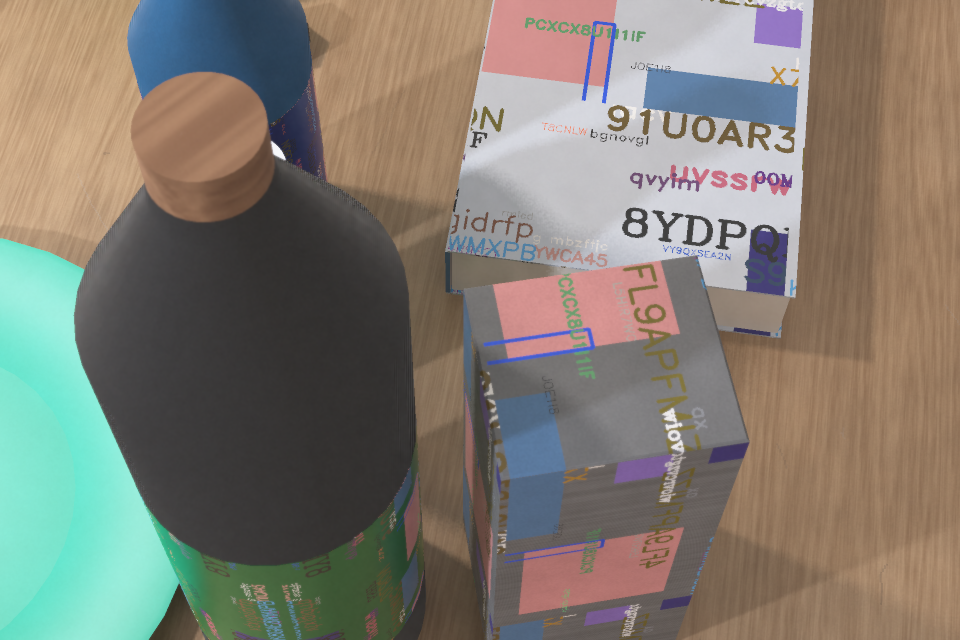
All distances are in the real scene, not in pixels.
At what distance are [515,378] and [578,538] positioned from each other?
6.6 centimetres

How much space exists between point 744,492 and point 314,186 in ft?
1.02

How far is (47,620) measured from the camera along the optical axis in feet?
1.99

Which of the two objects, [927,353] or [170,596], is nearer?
[170,596]

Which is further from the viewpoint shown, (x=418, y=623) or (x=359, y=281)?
(x=418, y=623)

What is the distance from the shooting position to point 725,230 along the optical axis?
2.179 feet

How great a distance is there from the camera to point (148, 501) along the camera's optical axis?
1.507ft

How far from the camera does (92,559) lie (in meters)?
0.62

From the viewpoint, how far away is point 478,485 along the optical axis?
53.0 centimetres

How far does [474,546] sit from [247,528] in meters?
0.17

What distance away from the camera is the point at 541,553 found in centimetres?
50.2

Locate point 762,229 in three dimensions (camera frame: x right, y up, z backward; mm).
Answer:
(119, 38, -665)

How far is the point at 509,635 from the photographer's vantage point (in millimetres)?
570

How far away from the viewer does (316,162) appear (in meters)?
0.64

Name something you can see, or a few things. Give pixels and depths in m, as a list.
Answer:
- box (595,450): 0.450 m

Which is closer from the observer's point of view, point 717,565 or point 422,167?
point 717,565

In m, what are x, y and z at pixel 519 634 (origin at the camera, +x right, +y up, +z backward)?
(0.014, -0.113, -0.571)

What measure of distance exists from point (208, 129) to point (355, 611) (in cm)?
22.0
